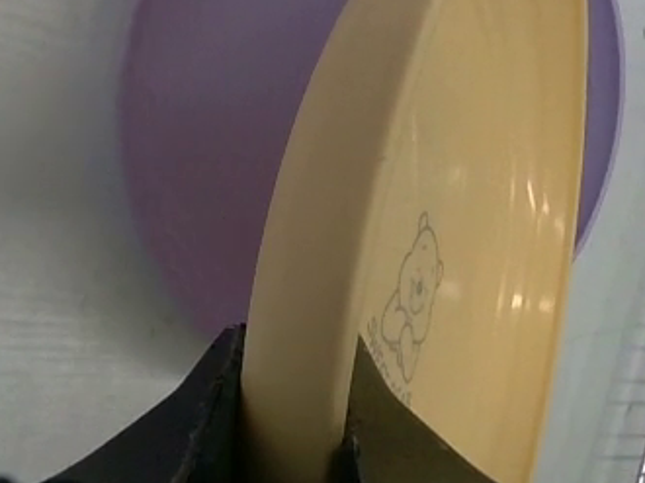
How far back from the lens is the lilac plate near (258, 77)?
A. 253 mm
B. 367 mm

A

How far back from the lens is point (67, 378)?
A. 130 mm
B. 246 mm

B

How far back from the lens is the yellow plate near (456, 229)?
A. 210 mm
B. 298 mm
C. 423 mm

A

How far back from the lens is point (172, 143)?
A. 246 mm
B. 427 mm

A

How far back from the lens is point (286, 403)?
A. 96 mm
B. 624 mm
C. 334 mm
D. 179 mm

A

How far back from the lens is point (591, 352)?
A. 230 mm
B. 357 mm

B

